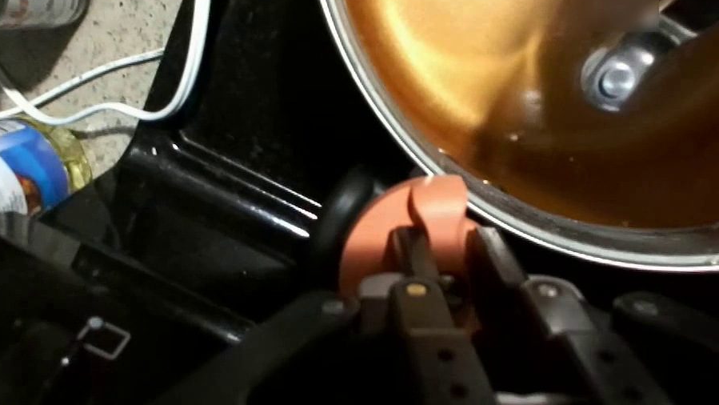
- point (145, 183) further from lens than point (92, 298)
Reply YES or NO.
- YES
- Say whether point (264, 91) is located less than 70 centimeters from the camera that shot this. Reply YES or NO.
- YES
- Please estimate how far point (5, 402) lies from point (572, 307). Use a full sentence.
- Going straight from point (5, 402) to point (572, 307) covers 12.1 centimeters.
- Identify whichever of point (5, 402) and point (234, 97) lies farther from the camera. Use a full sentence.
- Between point (5, 402) and point (234, 97), the object deeper in the scene is point (234, 97).
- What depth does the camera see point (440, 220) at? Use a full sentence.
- Point (440, 220) is at a depth of 15.8 centimeters.
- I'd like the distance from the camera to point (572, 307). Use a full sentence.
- From the lens, point (572, 307) is about 12.3 centimeters away.
